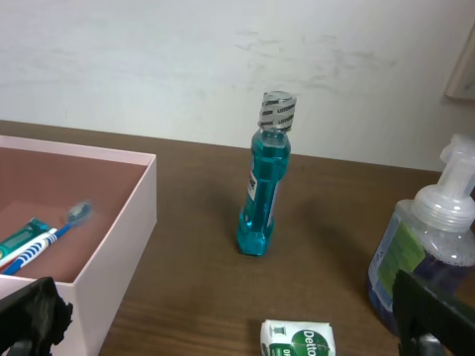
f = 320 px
Prompt: Along the approach axis only, how far from the fingertips to the blue bottle seen at column 269, row 141? Tell me briefly.
Response: 215 mm or so.

Prompt: TCP to the soap bar, side/vertical/depth components? Reply in plain English.
Response: Looks like 57 mm to the right, 140 mm down and 98 mm forward.

Prompt: How much do the fingers need to go left or right to get in line with the blue bottle seen at column 269, row 141? Tell me briefly.
Response: About 51 mm to the right.

